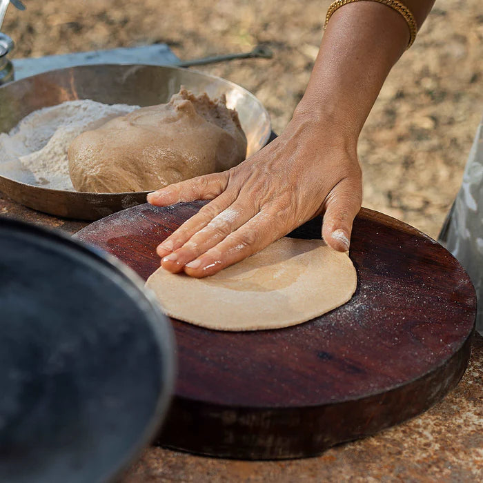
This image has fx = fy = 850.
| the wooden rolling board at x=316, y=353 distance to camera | 58.2 cm |
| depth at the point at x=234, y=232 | 67.8 cm |
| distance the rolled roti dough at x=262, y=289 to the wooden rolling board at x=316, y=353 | 8.0 cm |
